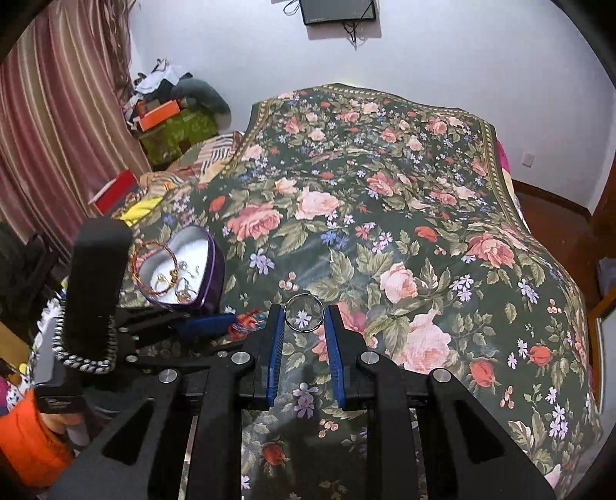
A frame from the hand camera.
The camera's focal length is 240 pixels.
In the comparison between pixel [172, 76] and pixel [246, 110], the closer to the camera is pixel [172, 76].
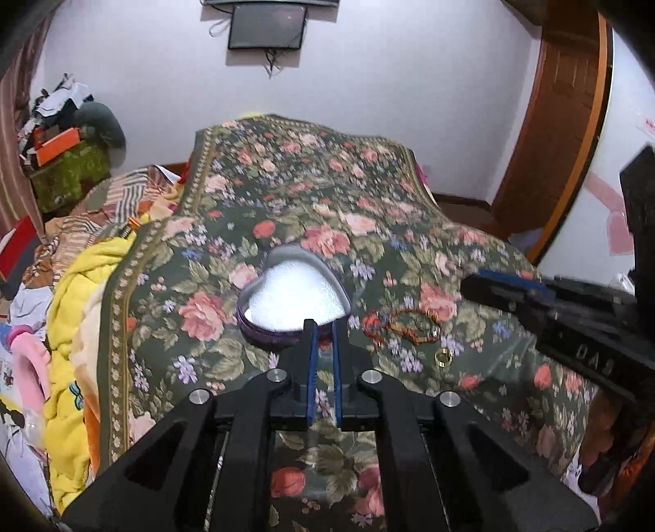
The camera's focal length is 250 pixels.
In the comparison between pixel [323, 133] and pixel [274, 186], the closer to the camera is pixel [274, 186].
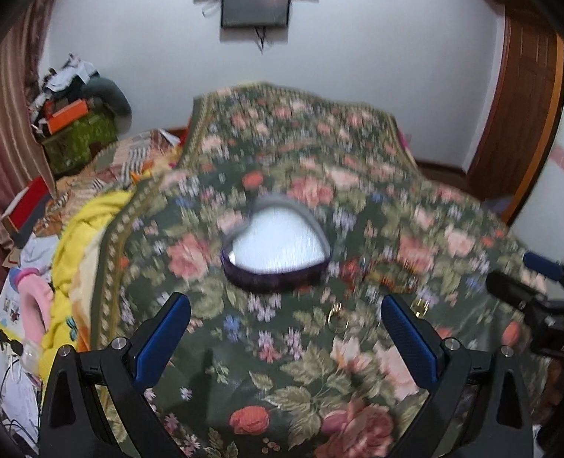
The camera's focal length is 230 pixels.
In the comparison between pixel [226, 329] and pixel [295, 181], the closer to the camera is pixel [226, 329].
